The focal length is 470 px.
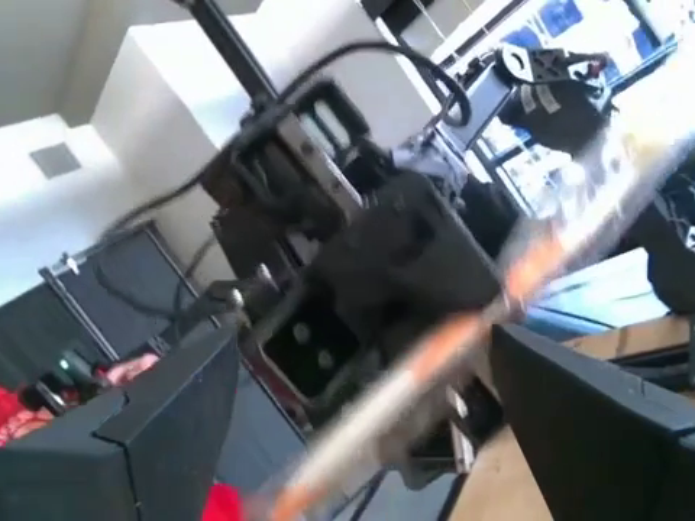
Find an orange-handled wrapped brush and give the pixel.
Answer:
(550, 261)

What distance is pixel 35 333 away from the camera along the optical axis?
5.802 ft

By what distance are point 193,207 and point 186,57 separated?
102.7 cm

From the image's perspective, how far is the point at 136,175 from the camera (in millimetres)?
3386

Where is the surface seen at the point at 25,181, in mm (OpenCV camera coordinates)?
(-2073, -508, 2900)

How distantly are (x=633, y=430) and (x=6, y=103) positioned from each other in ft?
12.136

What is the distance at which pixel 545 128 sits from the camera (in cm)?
48.6

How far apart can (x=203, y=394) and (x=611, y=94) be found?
48.5 cm

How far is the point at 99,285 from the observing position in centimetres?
193.6

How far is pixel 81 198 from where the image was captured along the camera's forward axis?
3.089 metres

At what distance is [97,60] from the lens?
10.008 ft

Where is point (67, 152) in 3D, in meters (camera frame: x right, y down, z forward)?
(-1.966, -0.757, 3.179)

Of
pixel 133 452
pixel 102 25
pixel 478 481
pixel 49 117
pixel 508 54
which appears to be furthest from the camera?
pixel 49 117

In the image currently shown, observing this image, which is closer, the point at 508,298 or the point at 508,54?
the point at 508,298

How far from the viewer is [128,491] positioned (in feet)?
0.186

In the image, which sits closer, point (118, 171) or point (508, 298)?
point (508, 298)

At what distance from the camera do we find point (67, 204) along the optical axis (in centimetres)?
300.7

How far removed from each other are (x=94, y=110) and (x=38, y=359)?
2272 mm
